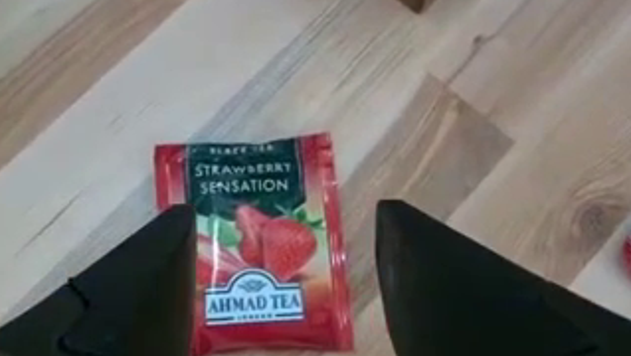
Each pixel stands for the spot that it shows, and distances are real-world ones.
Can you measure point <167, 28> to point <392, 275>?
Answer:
My estimate is 0.180 metres.
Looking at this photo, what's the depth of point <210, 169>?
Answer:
Somewhere near 0.229 metres.
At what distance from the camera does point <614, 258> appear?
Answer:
It's roughly 0.233 metres from the lens.
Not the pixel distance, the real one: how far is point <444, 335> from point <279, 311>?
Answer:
Roughly 0.139 metres in a straight line.
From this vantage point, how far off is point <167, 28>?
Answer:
About 0.247 metres.
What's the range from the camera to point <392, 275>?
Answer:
Approximately 0.099 metres.
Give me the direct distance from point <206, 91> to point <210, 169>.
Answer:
My estimate is 0.033 metres.
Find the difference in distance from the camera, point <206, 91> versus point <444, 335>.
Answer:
0.158 metres, approximately.
